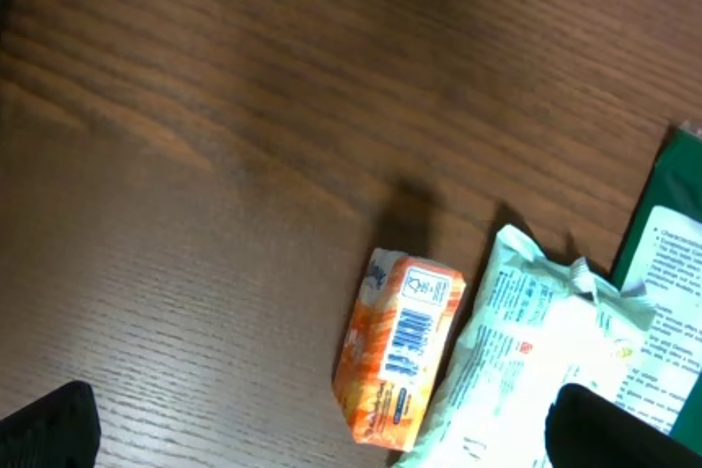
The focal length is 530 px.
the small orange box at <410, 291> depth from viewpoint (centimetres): 20.3
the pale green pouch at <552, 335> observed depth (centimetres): 23.4
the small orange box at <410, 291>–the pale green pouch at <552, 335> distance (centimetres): 7.9
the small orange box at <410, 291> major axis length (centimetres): 7.4
